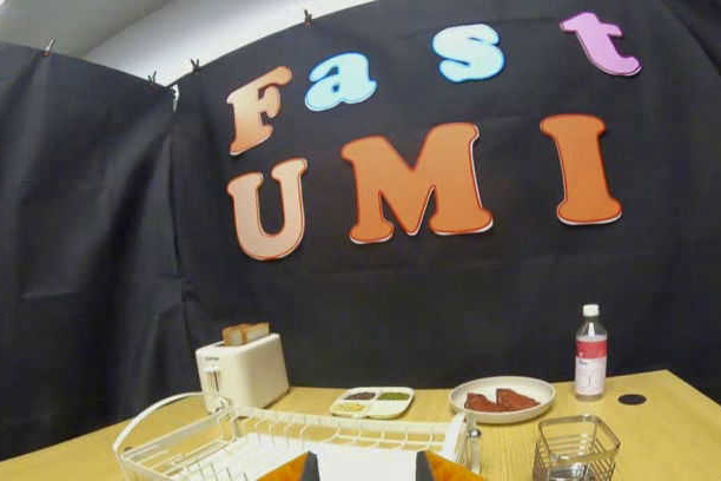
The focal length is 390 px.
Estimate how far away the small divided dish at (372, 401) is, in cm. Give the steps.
Physical size ≈ 15.1 cm
Edges: (332, 403), (410, 403)
Size in pixels = 410 - 332 = 78 px
Distance = focal length * physical size / size in pixels = 390 * 15.1 / 78 = 75.5 cm
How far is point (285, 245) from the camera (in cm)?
102.0
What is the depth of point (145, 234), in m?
1.084
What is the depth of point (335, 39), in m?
0.914
